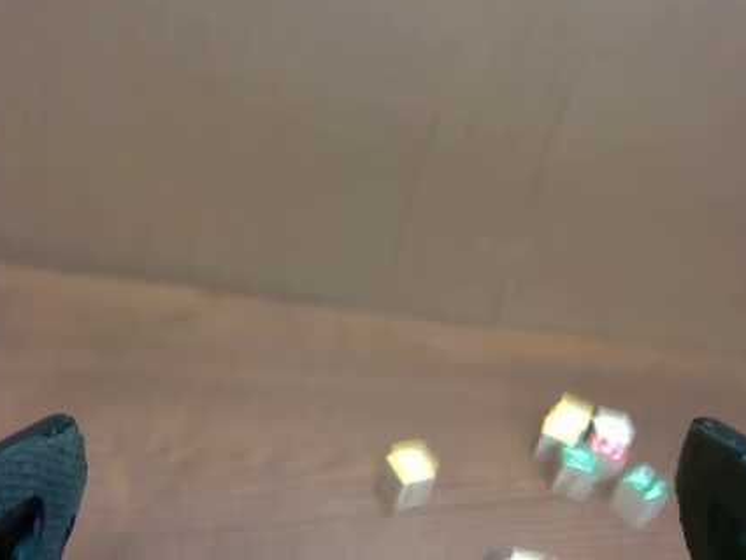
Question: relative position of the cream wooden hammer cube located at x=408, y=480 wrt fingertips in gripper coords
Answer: Right: 2.7 centimeters, down: 27.2 centimeters, forward: 23.3 centimeters.

